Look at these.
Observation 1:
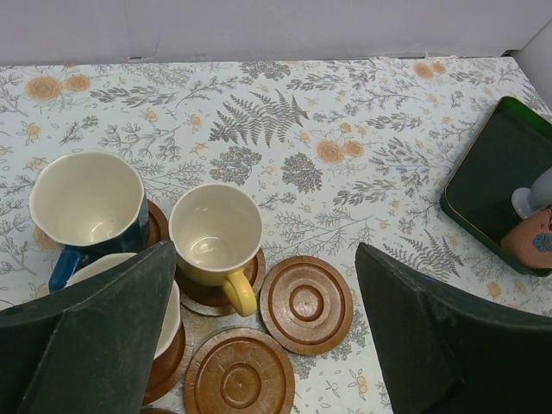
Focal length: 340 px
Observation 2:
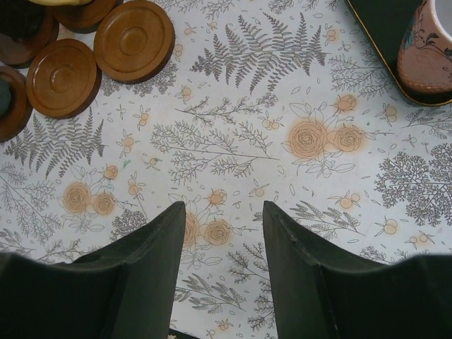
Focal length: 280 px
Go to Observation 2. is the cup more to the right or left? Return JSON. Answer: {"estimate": "right"}
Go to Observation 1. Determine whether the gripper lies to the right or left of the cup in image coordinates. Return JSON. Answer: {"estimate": "right"}
